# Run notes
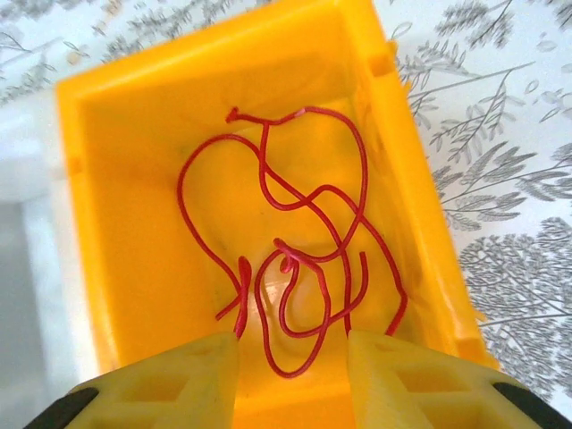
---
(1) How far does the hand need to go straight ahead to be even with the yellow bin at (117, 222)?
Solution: 1.9 inches.
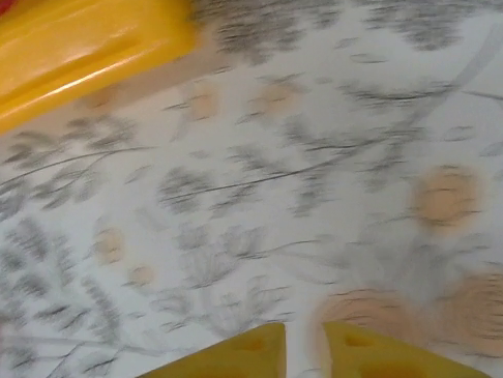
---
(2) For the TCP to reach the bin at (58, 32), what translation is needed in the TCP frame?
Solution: Move the gripper 2.8 inches to the left, 2.5 inches up and 2.3 inches forward.
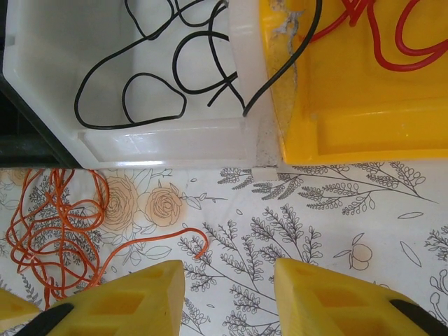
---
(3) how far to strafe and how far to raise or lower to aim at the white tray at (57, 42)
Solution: Roughly 3.5 inches to the left and 2.8 inches up.
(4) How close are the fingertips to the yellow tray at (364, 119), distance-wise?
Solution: It measures 3.0 inches.
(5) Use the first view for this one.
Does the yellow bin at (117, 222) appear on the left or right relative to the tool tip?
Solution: Pretty sure it's left.
